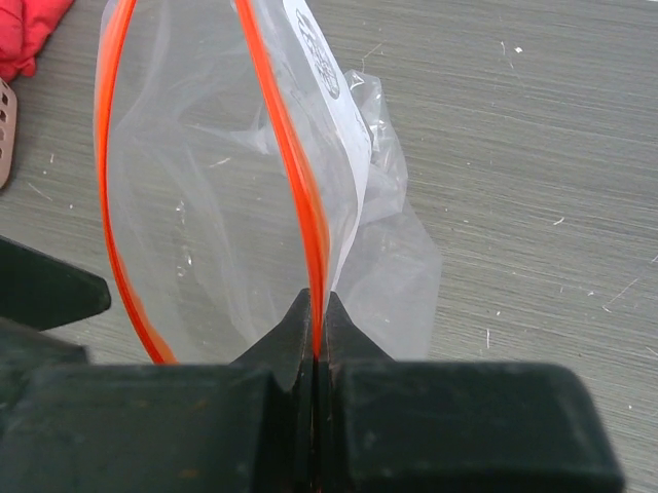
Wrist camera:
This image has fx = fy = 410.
The spot at pixel x=513, y=80 lies at roughly 17 inches from the camera.
The range from the camera to the spot at pixel x=624, y=308 is 14 inches.
Measured from the camera, the spot at pixel x=22, y=219 sits behind the spot at pixel x=218, y=371 by 15 inches.
The camera is separated from the spot at pixel x=498, y=161 by 16 inches.
Going straight from the spot at pixel x=624, y=308 to the spot at pixel x=218, y=371 covers 17 inches.
Going straight from the spot at pixel x=495, y=135 to the spot at pixel x=408, y=38 covers 6 inches.
The distance of the spot at pixel x=513, y=80 from the spot at pixel x=22, y=219 is about 21 inches.
From where the picture was taken, the spot at pixel x=495, y=135 is about 16 inches away.
